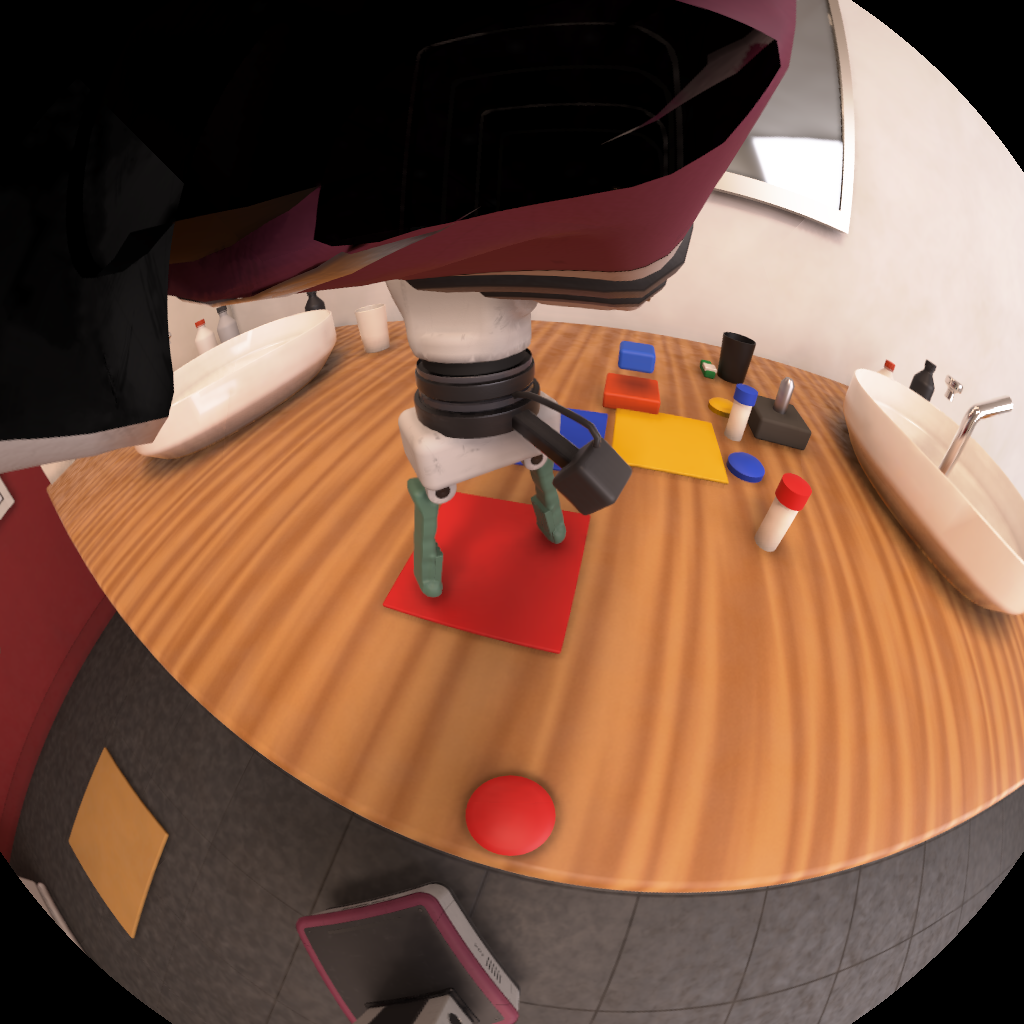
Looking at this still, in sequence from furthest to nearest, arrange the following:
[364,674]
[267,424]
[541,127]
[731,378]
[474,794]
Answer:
[731,378] > [267,424] > [364,674] > [474,794] > [541,127]

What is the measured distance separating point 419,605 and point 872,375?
2.883ft

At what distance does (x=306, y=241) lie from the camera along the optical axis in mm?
12

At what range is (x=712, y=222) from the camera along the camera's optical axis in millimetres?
600

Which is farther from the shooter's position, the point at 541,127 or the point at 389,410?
the point at 389,410

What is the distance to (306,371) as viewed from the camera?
58.2 cm

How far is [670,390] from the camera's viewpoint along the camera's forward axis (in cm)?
53.9

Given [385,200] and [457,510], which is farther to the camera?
[457,510]

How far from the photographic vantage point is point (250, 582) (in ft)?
0.94

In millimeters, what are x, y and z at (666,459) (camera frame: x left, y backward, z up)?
(-176, -393, 60)

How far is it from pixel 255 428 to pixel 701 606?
2.212 ft

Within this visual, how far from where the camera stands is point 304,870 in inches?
23.11

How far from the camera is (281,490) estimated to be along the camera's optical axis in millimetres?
385

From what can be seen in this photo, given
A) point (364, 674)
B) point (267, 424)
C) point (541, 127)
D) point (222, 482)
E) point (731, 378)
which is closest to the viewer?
point (541, 127)

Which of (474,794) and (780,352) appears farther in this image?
(780,352)

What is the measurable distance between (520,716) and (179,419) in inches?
24.55

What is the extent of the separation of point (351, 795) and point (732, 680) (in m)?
0.27

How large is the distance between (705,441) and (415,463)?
38.2cm

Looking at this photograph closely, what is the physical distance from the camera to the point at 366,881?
600 millimetres

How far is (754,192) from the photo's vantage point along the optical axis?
47.6 cm

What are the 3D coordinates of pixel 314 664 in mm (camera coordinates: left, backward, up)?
(147, -232, -113)

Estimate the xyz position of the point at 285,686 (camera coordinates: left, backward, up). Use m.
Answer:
(0.167, -0.217, -0.129)

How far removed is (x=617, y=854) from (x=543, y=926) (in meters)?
0.96
